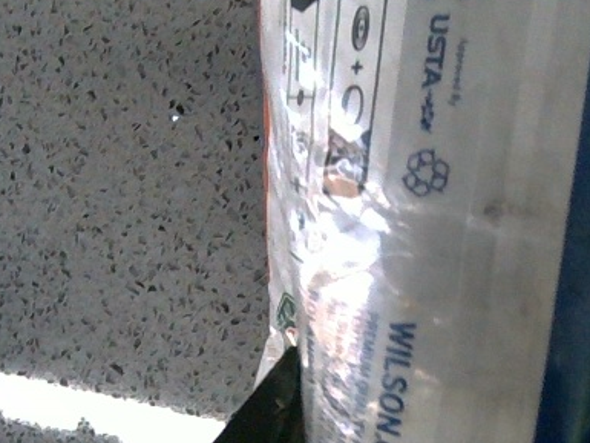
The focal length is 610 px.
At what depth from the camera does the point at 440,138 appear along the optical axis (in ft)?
0.20

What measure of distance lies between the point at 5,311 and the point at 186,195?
0.07 meters

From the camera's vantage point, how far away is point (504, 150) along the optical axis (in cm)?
6.0

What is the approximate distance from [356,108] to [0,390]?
16.8 centimetres

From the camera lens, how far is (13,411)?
19.0 cm

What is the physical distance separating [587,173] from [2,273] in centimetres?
17.2

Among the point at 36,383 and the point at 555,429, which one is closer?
the point at 555,429

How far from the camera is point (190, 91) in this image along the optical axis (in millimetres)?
158

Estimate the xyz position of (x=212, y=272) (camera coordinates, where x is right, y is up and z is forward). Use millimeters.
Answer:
(-21, -13, 161)

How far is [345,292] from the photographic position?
2.75 inches

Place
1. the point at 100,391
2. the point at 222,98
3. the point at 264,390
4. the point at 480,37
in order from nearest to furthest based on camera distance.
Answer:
the point at 480,37, the point at 264,390, the point at 222,98, the point at 100,391

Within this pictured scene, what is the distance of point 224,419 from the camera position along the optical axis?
16.4 cm

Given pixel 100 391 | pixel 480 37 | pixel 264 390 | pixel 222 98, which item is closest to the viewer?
pixel 480 37

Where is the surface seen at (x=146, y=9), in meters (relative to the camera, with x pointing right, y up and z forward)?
(-0.038, 0.054, 0.161)

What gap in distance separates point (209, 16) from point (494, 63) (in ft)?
0.36

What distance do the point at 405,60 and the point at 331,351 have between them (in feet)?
0.11

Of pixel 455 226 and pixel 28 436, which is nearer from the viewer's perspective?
pixel 455 226

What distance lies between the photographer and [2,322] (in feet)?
0.62

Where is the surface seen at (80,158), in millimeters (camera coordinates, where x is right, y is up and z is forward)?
(-58, 17, 172)

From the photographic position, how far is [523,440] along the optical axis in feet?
0.21

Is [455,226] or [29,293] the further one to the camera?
[29,293]

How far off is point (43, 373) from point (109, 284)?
1.45 inches

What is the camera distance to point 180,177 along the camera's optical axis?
0.16 metres
